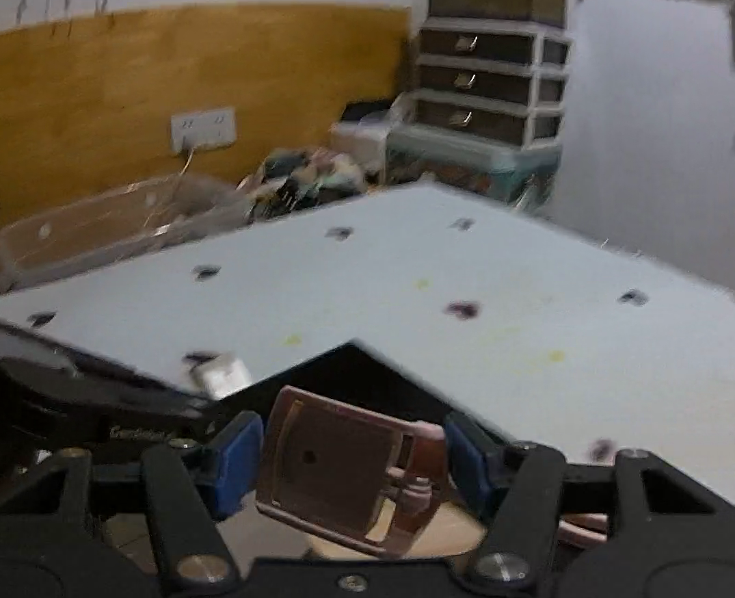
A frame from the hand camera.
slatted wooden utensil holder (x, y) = Slatted wooden utensil holder not found
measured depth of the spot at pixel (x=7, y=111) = 80 cm
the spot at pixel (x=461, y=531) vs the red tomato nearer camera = Not in view
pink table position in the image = Not visible
